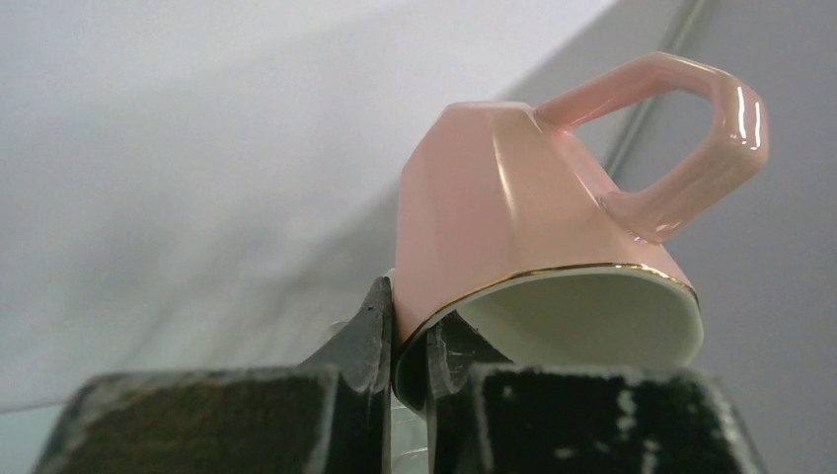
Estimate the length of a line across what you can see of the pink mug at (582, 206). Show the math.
Actual span ≈ 8.4 cm
Edge pixels: (400, 193), (696, 215)
Span in pixels = √((696 − 400)² + (215 − 193)²) = 297 px
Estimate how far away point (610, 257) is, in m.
0.095
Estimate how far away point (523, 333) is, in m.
0.149
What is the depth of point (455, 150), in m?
0.137
